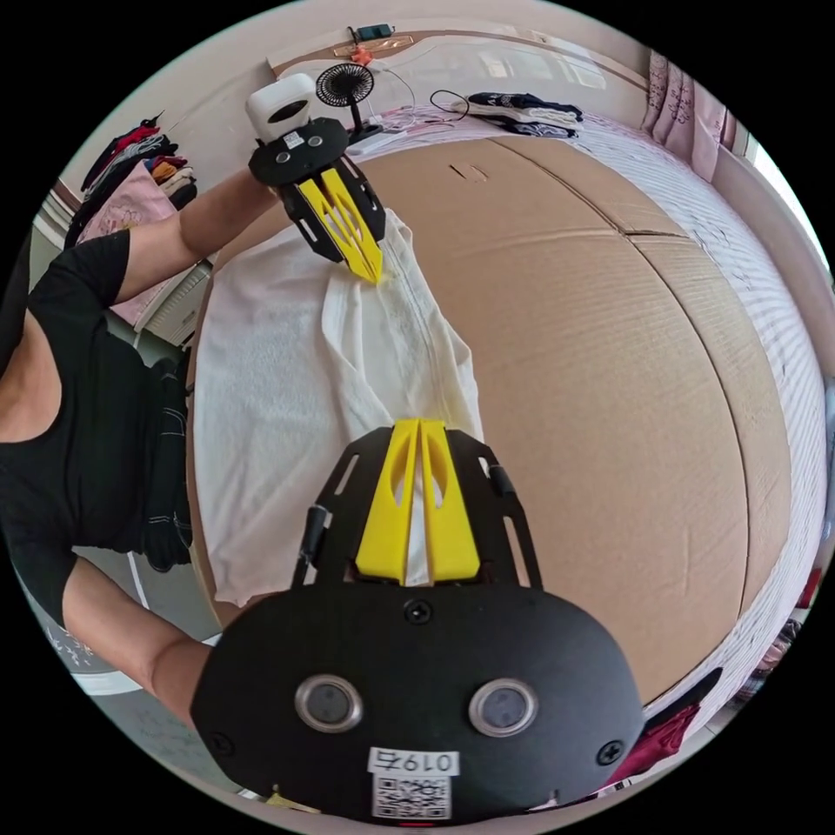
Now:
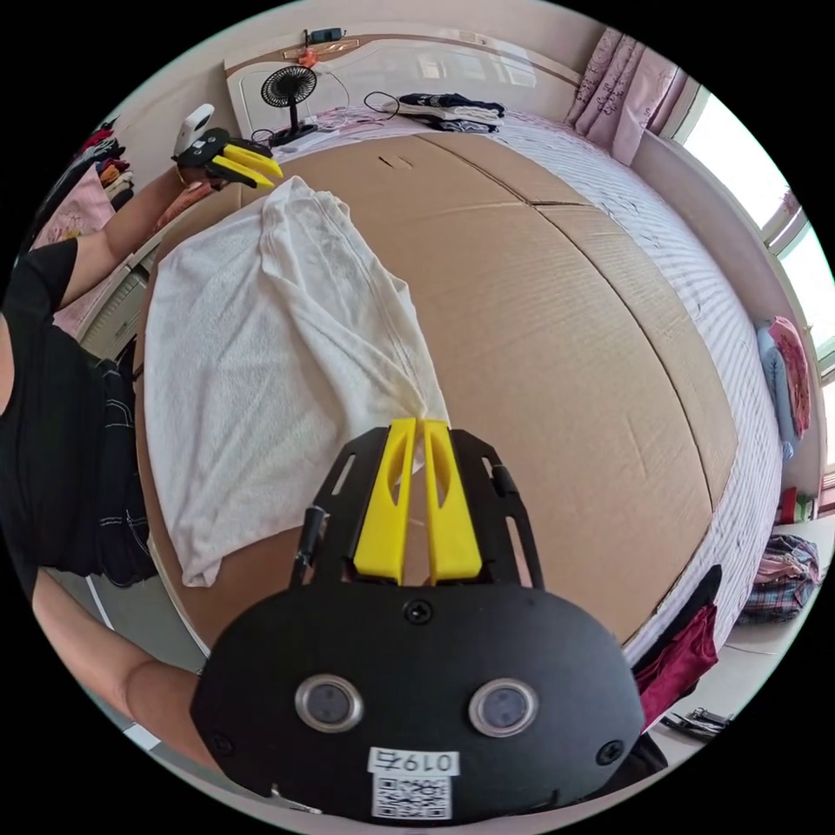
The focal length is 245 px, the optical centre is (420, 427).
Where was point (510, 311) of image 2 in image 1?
[589, 393]
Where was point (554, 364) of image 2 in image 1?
[626, 466]
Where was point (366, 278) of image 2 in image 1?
[424, 336]
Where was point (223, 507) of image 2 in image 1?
[261, 552]
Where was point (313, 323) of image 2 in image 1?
[360, 388]
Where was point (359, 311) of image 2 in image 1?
[413, 382]
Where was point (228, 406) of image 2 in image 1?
[271, 461]
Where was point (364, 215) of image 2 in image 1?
[429, 241]
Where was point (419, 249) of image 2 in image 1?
[491, 295]
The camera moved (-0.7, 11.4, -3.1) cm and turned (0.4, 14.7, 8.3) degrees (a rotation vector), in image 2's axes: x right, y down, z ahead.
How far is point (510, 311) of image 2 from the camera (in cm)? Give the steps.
Match in image 1: (589, 393)
Lens distortion: too large to triangulate
Depth: about 34.6 cm
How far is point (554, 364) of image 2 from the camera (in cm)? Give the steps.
Match in image 1: (626, 466)
Lens distortion: too large to triangulate
Depth: about 33.2 cm
